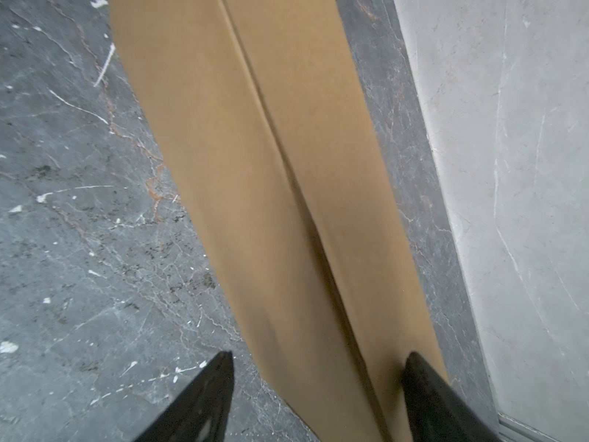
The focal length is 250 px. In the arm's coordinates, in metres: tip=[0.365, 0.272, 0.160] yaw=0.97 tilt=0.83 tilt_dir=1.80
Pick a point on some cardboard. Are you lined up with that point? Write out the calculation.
Cardboard: pixel (244, 80)
Spot straight below the gripper: (322, 363)
Offset right in the picture ≈ -0.039 m
Offset up in the picture ≈ 0.086 m
Picture right, in the arm's axes = (cos(yaw), sin(yaw)) = (cos(0.97), sin(0.97)) = (0.565, 0.825)
Picture up, in the arm's axes = (-sin(yaw), cos(yaw)) = (-0.825, 0.565)
Move = offset right × picture right + offset up × picture up = -0.039 × (0.565, 0.825) + 0.086 × (-0.825, 0.565) = (-0.093, 0.016) m
Target = tip + move = (0.365, 0.272) + (-0.093, 0.016) = (0.272, 0.288) m
Length of the move = √((-0.093)² + 0.016²) = 0.094 m
Lined up (within 0.02 m)? 0.094 ≥ 0.02, so no
